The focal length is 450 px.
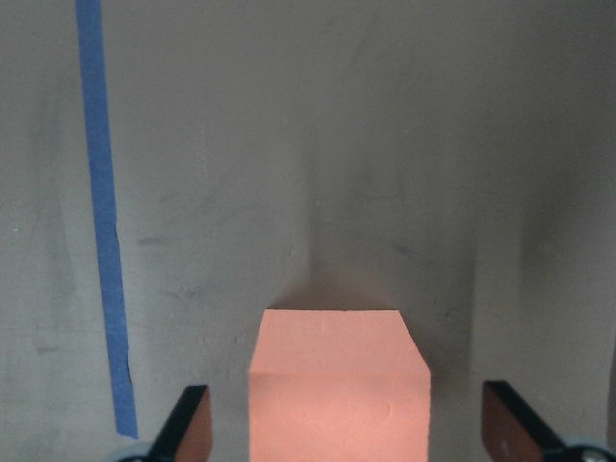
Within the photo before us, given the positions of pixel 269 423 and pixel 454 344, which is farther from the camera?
pixel 454 344

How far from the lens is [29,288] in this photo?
0.199 m

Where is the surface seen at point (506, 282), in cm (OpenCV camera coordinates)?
(8.8, 2.2, 20.0)

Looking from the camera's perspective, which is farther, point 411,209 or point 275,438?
point 411,209

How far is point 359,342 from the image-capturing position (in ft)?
0.554

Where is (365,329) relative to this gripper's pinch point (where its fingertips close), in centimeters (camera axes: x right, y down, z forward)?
(1.0, -1.9, 2.0)

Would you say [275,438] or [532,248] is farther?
[532,248]

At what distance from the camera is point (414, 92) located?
0.604ft

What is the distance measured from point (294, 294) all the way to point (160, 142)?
3.41 inches

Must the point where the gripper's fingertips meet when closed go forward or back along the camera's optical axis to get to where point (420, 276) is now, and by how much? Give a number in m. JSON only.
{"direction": "forward", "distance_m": 0.039}

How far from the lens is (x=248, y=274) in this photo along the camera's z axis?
0.652 ft

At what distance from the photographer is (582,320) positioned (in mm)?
203

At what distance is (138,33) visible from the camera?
179 mm

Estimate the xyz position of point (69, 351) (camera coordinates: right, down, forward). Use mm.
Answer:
(-110, 55, 205)

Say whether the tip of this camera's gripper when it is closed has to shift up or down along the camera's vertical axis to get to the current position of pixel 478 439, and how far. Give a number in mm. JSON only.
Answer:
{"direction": "down", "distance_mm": 42}

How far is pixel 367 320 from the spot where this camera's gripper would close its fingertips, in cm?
3.8

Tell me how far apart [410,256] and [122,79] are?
0.466 feet

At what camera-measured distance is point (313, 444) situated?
14.8cm

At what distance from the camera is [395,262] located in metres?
0.198

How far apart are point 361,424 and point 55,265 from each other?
14.7 cm

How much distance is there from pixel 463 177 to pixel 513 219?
2.9 cm

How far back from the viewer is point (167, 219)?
194 mm

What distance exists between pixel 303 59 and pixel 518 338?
156 mm

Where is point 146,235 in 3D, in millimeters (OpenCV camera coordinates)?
(-71, 1, 195)

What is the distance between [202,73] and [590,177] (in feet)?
0.556
